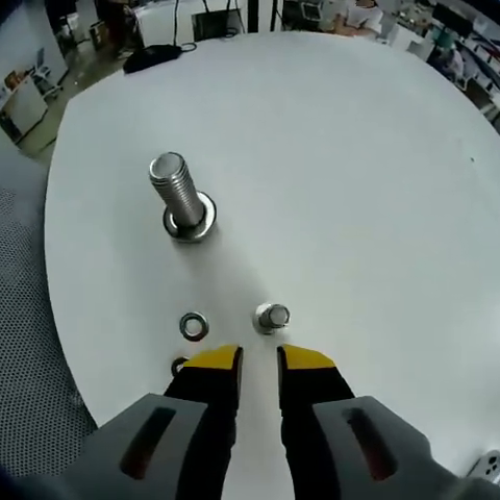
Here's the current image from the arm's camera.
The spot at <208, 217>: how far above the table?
0.7 inches
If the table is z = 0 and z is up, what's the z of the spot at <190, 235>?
0.7 inches
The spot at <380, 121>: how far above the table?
0.0 inches
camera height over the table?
5.8 inches
